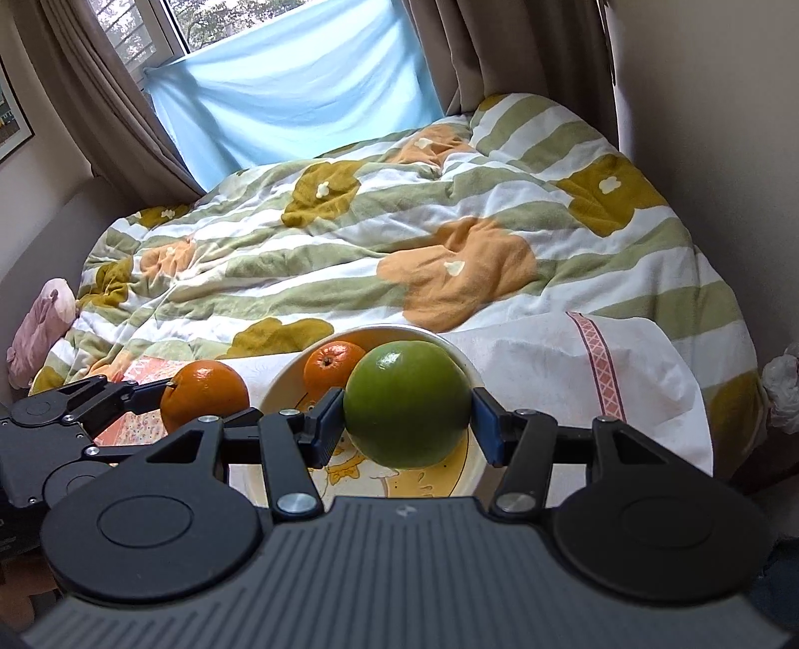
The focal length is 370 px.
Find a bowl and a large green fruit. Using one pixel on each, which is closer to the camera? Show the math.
Bowl: at (350, 474), depth ≈ 26.6 cm
Large green fruit: at (406, 395), depth ≈ 11.8 cm
Depths: 11.8 < 26.6
Answer: large green fruit
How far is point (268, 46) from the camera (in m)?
1.09
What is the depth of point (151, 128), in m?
1.17
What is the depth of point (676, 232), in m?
0.48
